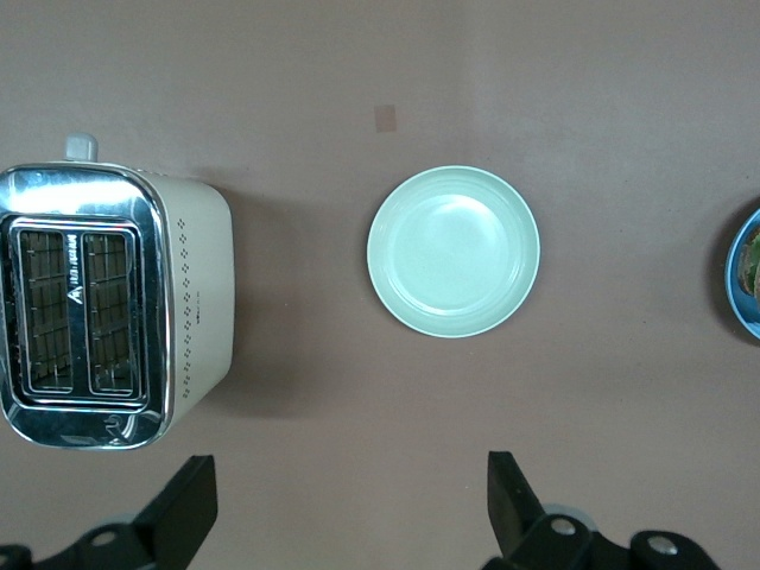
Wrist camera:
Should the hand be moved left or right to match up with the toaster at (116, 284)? left
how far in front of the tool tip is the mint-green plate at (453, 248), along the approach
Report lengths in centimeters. 39.0 centimeters
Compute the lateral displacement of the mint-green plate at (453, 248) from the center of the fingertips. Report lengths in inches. right 3.6 inches
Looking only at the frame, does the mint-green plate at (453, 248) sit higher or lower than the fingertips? higher
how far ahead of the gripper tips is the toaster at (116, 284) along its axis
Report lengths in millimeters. 245 millimeters
